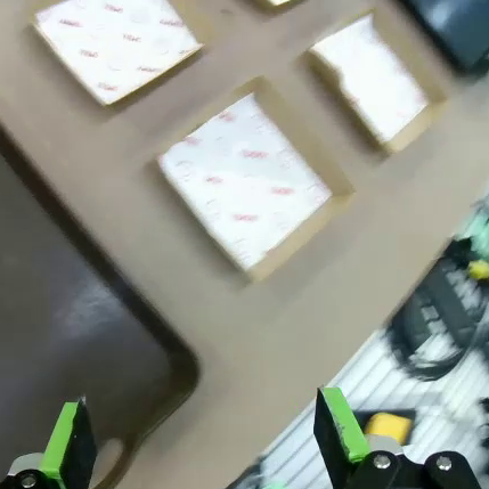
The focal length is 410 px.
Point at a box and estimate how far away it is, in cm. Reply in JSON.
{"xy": [255, 177], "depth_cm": 37.9}
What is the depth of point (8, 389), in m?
0.32
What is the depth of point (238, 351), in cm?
37.3
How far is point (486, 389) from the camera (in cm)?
63.6
